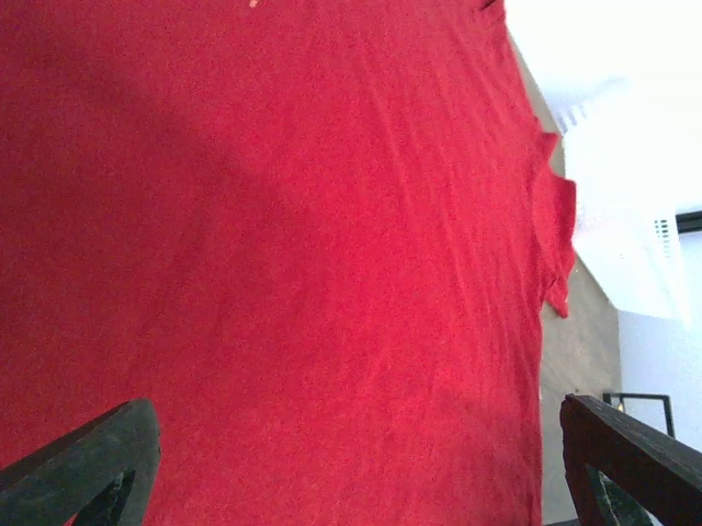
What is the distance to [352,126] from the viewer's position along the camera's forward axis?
249 mm

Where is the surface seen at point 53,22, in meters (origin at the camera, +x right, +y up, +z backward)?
(-0.097, 0.079, -0.137)

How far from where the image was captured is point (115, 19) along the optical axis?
0.498 ft

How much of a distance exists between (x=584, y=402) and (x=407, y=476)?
0.186 meters

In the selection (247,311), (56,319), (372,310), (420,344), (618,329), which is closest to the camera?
(56,319)

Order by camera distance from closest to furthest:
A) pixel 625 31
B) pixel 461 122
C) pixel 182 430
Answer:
pixel 182 430
pixel 461 122
pixel 625 31

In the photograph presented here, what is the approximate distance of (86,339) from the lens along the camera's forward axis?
0.132 metres

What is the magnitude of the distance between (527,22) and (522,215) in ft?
0.946

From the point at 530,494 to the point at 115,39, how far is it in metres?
0.424

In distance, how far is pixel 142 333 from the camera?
0.145 meters

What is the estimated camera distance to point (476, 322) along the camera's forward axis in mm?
338

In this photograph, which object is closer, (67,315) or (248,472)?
(67,315)

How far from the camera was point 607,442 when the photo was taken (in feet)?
0.249

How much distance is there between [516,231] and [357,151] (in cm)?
24.4

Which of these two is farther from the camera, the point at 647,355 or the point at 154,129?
the point at 647,355

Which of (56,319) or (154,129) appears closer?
(56,319)

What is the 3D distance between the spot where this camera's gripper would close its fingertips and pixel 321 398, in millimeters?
113

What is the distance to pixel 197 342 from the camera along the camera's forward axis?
160mm

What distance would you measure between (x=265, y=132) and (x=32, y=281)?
113 millimetres

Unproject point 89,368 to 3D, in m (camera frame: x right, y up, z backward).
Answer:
(-0.082, -0.032, -0.132)

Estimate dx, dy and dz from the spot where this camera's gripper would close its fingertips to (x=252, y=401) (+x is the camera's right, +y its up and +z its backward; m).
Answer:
(-0.042, -0.020, -0.079)

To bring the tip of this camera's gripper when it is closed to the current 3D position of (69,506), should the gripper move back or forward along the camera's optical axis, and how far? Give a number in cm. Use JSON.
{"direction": "back", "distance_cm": 2.8}

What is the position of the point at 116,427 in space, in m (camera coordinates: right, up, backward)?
(-0.044, -0.030, -0.079)

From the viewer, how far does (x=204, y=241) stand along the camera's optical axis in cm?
16.8

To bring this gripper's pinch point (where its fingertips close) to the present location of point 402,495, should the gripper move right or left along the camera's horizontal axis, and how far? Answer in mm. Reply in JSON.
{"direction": "right", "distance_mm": 25}

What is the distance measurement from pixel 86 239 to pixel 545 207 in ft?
1.651

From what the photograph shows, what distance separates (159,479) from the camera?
0.469ft
